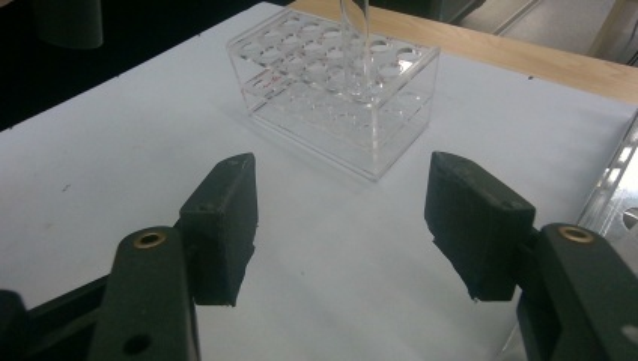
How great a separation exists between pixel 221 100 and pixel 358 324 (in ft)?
0.882

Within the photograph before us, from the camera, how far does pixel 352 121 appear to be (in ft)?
0.759

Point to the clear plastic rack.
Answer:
[339, 97]

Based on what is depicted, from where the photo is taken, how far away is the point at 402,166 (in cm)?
26.1

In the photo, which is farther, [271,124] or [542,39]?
[542,39]

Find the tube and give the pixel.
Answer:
[355,45]

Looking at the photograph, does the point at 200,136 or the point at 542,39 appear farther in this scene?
the point at 542,39

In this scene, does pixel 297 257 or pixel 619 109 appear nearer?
pixel 297 257

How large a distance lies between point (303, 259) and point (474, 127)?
0.608 ft

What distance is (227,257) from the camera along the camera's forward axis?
0.249 feet

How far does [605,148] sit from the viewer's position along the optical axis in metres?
0.247

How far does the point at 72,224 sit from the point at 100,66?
1.199 feet

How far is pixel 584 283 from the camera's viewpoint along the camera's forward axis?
57 millimetres

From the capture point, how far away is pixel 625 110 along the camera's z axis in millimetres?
270

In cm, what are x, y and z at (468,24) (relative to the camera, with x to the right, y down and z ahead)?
(82.7, -85.7, 178.9)

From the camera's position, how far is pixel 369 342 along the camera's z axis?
0.180 m

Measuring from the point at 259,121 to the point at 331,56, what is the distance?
0.105 metres

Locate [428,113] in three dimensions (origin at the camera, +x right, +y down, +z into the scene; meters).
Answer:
(0.093, -0.057, 0.278)

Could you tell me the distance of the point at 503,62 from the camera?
0.371 metres
